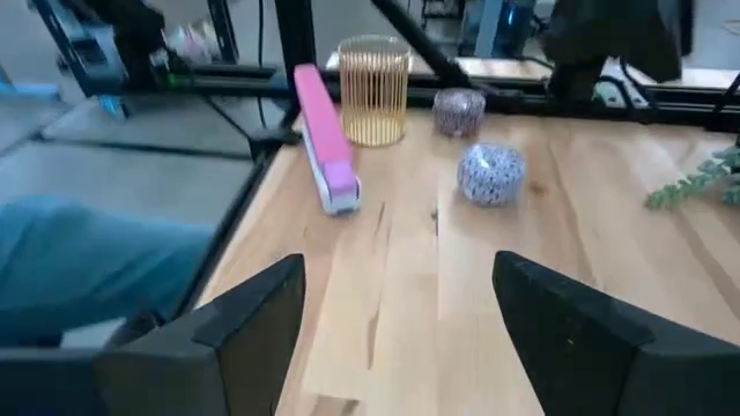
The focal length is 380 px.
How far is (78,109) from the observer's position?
2.121 metres

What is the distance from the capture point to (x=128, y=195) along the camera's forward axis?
62.89 inches

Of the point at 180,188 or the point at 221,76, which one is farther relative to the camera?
the point at 180,188

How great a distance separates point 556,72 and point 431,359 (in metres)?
0.409

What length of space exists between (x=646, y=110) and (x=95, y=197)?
1.887 m

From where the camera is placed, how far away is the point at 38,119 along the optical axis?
2.055 meters

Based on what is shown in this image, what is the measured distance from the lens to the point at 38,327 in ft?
1.585

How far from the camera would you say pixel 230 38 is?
2.022 meters

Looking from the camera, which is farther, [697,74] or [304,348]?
[697,74]

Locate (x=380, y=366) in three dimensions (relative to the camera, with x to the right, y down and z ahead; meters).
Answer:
(0.008, 0.106, 0.250)

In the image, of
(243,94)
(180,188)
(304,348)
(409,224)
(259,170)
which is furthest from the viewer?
(180,188)

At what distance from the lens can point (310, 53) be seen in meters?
0.479

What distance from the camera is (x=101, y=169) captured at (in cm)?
173.4

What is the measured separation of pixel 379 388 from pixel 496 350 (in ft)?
0.278

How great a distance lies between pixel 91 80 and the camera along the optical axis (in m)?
1.886

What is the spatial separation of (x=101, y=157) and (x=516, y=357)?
2096 millimetres

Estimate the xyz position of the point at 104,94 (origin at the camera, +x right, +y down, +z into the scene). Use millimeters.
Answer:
(-1372, -585, 1942)
